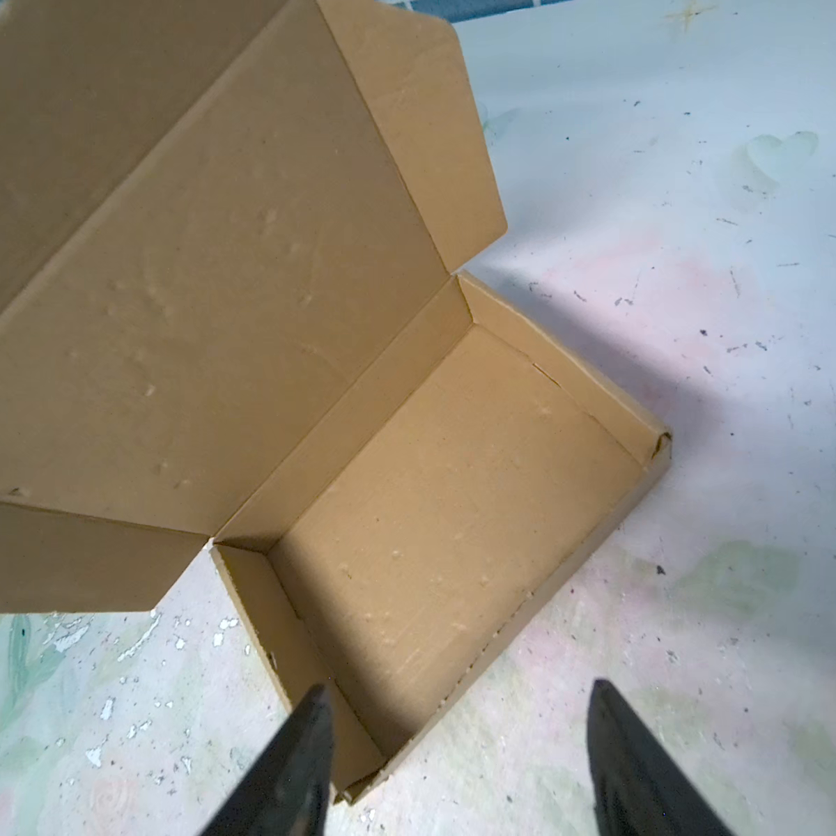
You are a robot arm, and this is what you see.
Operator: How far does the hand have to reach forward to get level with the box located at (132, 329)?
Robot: Around 9.7 cm to go.
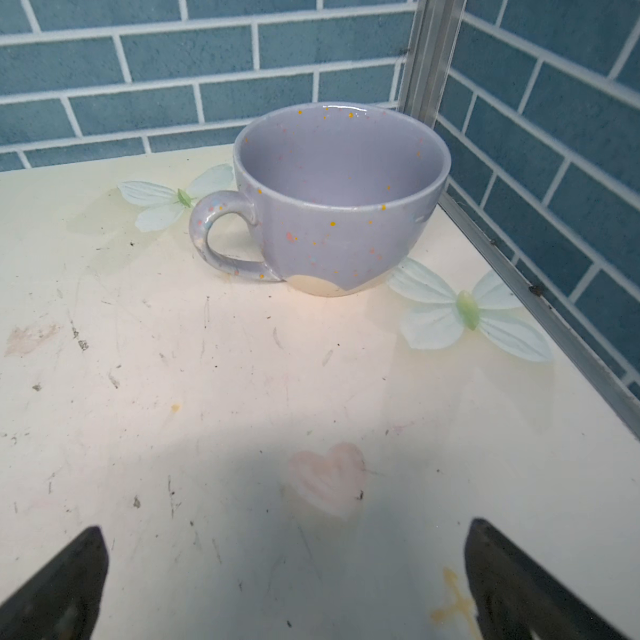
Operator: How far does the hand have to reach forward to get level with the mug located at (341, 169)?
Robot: Around 21.4 cm to go.
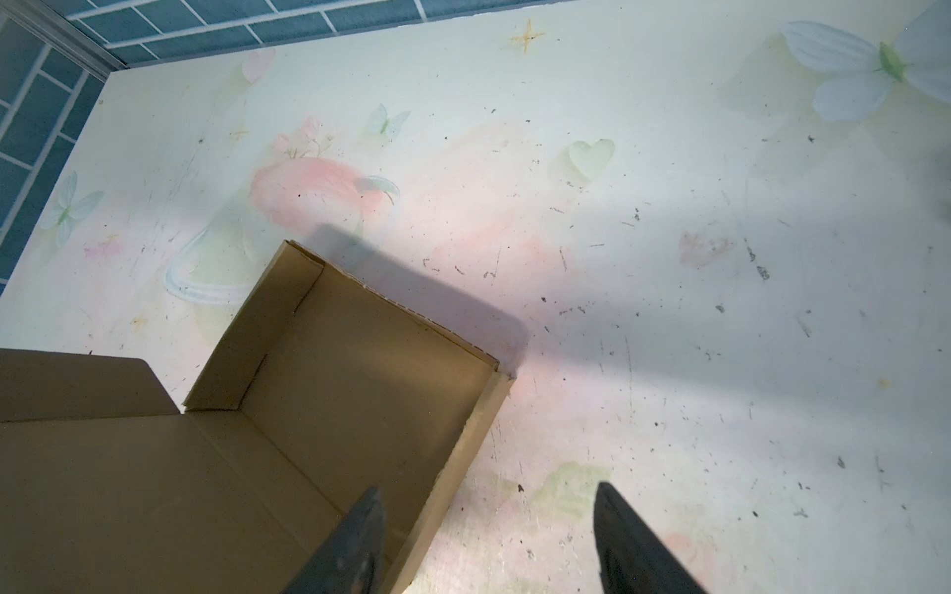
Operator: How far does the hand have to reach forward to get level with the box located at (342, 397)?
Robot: Around 14.5 cm to go.
